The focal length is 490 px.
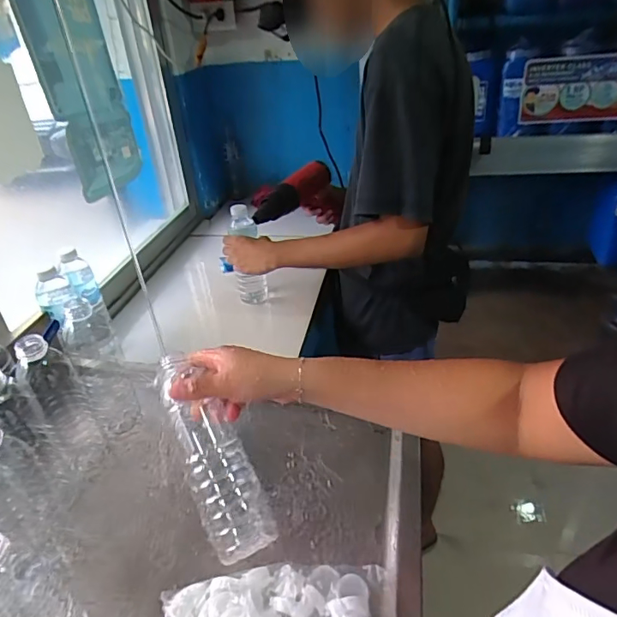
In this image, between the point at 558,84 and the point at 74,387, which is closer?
the point at 74,387

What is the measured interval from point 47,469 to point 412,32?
0.760m

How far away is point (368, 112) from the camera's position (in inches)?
28.57

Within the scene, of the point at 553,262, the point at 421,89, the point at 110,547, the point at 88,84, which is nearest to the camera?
the point at 110,547

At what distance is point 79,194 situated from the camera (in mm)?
962

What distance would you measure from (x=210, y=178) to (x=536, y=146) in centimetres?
91.4

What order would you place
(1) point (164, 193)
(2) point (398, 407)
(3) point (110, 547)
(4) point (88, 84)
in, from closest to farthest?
(2) point (398, 407) → (3) point (110, 547) → (4) point (88, 84) → (1) point (164, 193)

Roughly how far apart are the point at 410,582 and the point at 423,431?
16.7cm

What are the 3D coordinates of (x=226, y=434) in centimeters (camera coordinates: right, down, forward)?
(-8.6, 13.2, 51.0)

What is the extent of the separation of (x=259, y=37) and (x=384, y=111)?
75.3 cm

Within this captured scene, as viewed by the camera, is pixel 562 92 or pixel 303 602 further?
pixel 562 92

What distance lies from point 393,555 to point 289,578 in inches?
4.54

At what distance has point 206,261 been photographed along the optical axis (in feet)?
4.339

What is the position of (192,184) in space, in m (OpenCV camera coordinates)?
(-0.330, -0.352, 1.386)

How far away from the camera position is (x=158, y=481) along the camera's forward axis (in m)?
0.617

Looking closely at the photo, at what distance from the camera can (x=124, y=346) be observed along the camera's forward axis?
3.178 feet

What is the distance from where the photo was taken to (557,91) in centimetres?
123.1

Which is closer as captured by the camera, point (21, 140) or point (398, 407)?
point (398, 407)

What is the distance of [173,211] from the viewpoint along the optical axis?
4.667ft

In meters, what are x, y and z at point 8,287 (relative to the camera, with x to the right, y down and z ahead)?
(-0.489, -0.034, 0.797)

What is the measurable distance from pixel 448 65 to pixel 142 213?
930 mm

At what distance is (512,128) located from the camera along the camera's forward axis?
2.126 m

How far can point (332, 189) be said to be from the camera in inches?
44.95
